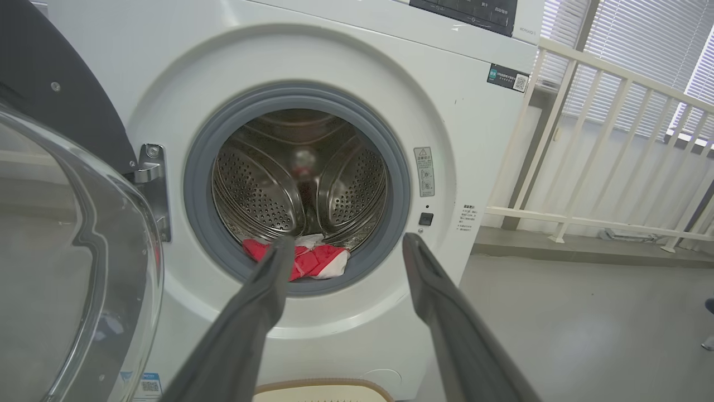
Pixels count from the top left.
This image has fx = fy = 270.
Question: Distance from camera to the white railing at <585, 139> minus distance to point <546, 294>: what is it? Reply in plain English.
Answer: The white railing at <585, 139> is more remote from the camera than point <546, 294> by 12.9 in.

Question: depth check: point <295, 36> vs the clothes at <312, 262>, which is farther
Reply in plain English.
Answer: Between the clothes at <312, 262> and point <295, 36>, the one that lies farther from the camera is the clothes at <312, 262>.

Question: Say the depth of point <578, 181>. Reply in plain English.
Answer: As far as I can tell, point <578, 181> is 64.0 in from the camera.

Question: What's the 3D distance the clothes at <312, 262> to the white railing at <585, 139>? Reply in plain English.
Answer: The straight-line distance between the clothes at <312, 262> and the white railing at <585, 139> is 73.6 in.

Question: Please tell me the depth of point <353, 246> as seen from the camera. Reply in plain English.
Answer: The camera depth at point <353, 246> is 20.4 in.

